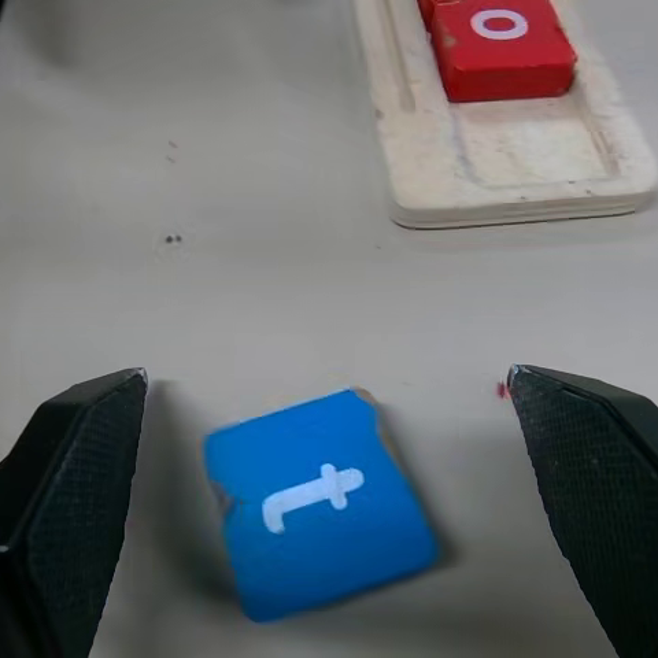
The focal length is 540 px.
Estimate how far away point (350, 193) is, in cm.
12.2
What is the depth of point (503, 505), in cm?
8.7
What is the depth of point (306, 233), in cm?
11.8
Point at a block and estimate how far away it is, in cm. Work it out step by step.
Position in the image: (325, 524)
Opposite edges: (288, 409), (346, 597)
Size in pixels = √((346 − 288)² + (597 − 409)²) = 197 px
Actual size ≈ 2.9 cm
Depth = focal length × actual size / size in pixels = 540 × 2.9 / 197 = 7.9 cm
